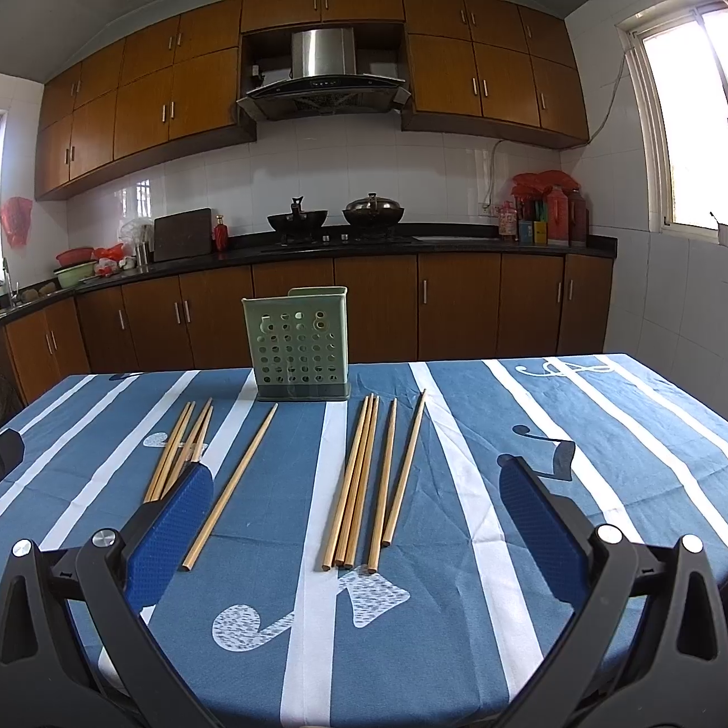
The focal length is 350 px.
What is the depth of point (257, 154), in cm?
176.3
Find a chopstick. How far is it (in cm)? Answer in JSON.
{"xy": [390, 430], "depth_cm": 38.3}
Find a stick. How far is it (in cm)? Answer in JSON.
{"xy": [256, 441], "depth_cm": 37.0}
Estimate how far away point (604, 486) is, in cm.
26.2
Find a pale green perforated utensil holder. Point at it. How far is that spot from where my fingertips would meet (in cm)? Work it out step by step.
Where the fingertips would meet: pixel (360, 459), depth ~ 12.9 cm
Pale green perforated utensil holder: pixel (297, 332), depth ~ 42.9 cm
Forward = object depth - fingertip depth = 42.9 - 12.9 = 30.0 cm
Right of the fingertips ~ -7.7 cm
Down from the fingertips ~ -7.6 cm
Straight-line distance = sqrt(forward**2 + right**2 + down**2) = sqrt(30.0**2 + (-7.7)**2 + (-7.6)**2) = 31.9 cm
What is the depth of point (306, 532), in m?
0.255
